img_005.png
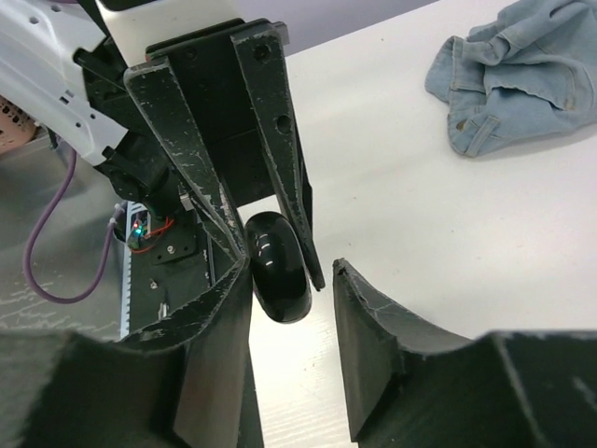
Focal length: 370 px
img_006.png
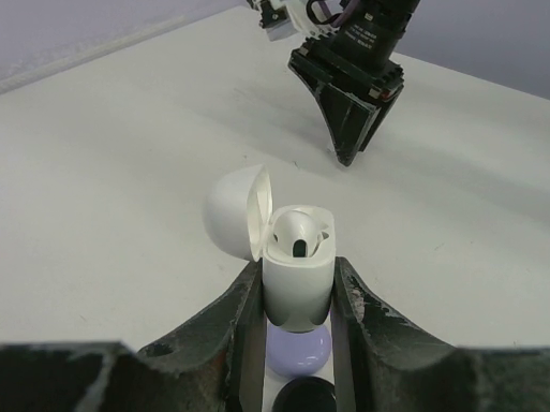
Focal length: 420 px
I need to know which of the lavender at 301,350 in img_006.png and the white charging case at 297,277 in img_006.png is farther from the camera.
The lavender.

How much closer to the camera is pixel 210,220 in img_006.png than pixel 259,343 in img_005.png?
30 centimeters.

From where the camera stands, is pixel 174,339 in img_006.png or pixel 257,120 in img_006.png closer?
Pixel 174,339 in img_006.png.

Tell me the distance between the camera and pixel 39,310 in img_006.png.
Around 33 centimeters.

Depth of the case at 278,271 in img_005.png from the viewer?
Around 15 centimeters.

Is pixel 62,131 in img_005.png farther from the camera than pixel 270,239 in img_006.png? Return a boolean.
True

